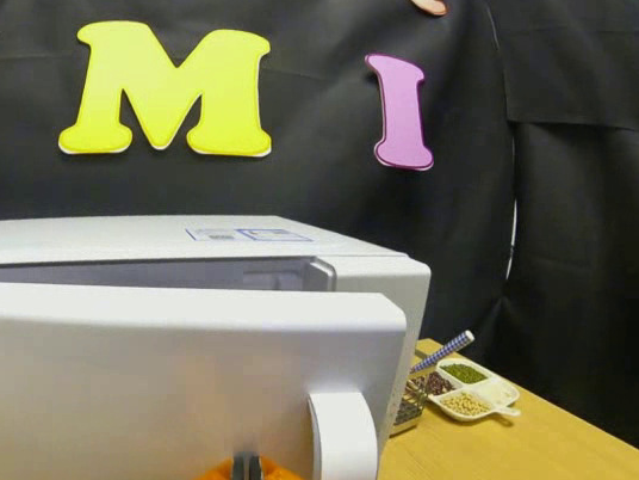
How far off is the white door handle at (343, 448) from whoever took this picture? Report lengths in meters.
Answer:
0.110 m
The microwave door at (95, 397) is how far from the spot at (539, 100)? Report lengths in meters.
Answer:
1.096 m
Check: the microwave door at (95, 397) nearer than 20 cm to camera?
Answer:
yep
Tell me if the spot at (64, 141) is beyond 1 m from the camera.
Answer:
nope
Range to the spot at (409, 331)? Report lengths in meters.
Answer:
0.222 m
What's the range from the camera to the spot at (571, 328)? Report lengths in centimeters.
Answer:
77.1 cm
